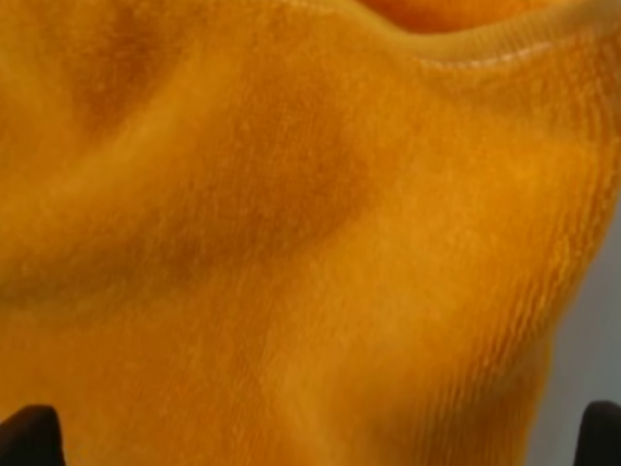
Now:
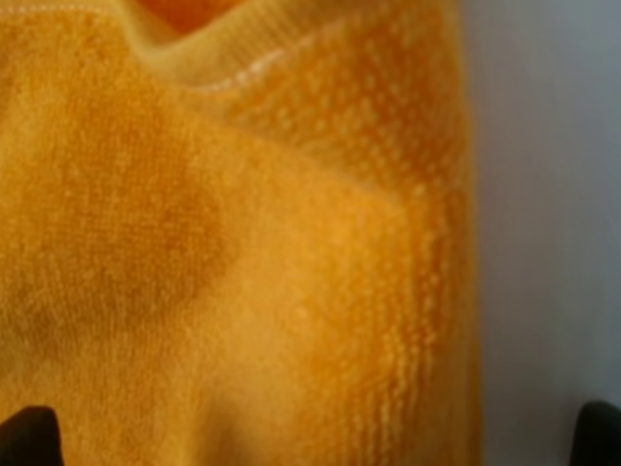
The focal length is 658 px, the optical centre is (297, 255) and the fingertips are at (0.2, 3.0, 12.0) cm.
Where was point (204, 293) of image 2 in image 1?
[335, 233]
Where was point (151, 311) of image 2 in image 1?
[282, 248]
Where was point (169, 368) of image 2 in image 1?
[288, 296]
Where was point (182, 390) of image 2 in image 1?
[300, 313]
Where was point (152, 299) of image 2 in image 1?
[286, 237]
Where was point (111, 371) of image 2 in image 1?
[232, 298]
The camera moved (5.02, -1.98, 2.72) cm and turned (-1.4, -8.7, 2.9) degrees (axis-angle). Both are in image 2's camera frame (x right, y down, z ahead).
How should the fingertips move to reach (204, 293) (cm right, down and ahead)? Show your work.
In image 1: (335, 233)
Lens distortion: small
Without the rotation = (335, 233) rotated by (1.4, 8.7, -2.9) degrees = (435, 212)
Shift in x = 435 - 204 = 231 px
Pixels from centre = 435 - 297 = 138 px
Depth = (focal length * move right - pixels from centre * move ahead) / shift = (658 * 5.02 - 138 * 2.72) / 231 = (3303.16 - 375.36) / 231 = 2927.8 / 231 = 12.7 cm
Right of the camera = (x - centre x) * depth / focal length = (204 - 297) * 12.7 / 658 = -1.8 cm
Down from the camera = (y - centre y) * depth / focal length = (293 - 255) * 12.7 / 658 = 0.7 cm
From the fingertips = (right, down, depth) - fingertips = (-1.8, 0.7, 12.7) - (0.2, 3.0, 12.0) = (-2.0, -2.3, 0.7) cm
Is that point where the fingertips would close? no
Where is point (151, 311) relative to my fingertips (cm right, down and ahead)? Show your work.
In image 1: (282, 248)
Lens distortion: small
Without the rotation = (282, 248) rotated by (1.4, 8.7, -2.9) degrees = (382, 230)
Shift in x = 382 - 151 = 231 px
Pixels from centre = 382 - 297 = 85 px
Depth = (focal length * move right - pixels from centre * move ahead) / shift = (658 * 5.02 - 85 * 2.72) / 231 = (3303.16 - 231.2) / 231 = 3071.96 / 231 = 13.3 cm
Right of the camera = (x - centre x) * depth / focal length = (151 - 297) * 13.3 / 658 = -3.0 cm
Down from the camera = (y - centre y) * depth / focal length = (311 - 255) * 13.3 / 658 = 1.1 cm
From the fingertips = (right, down, depth) - fingertips = (-3.0, 1.1, 13.3) - (0.2, 3.0, 12.0) = (-3.2, -1.9, 1.3) cm
Is that point where the fingertips would close? no
